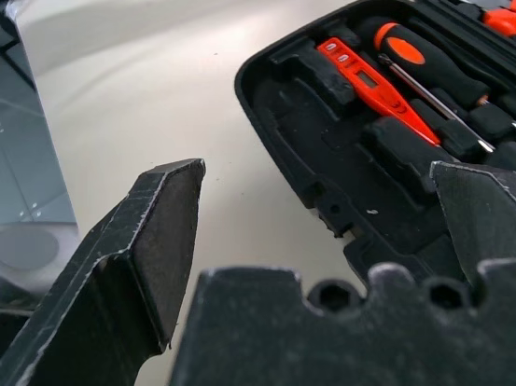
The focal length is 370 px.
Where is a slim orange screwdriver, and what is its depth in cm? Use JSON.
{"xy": [374, 87], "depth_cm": 22.2}
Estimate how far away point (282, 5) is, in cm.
29.0
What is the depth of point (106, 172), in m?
0.23
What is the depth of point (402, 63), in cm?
23.1
